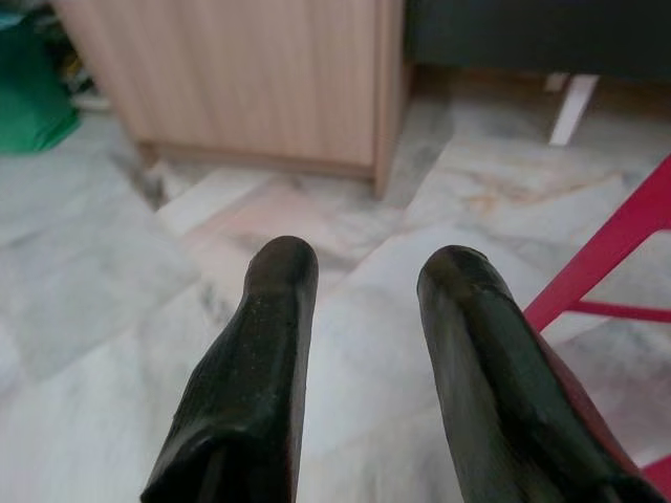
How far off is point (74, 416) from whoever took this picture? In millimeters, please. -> Roughly 664 millimeters.
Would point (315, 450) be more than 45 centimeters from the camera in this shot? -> Yes
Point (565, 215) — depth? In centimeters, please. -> Depth: 88.0 centimeters.
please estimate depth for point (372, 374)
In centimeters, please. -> I'd estimate 68.4 centimeters.
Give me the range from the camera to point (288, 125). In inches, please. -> 32.7 inches or so.
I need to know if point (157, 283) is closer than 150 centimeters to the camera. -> Yes
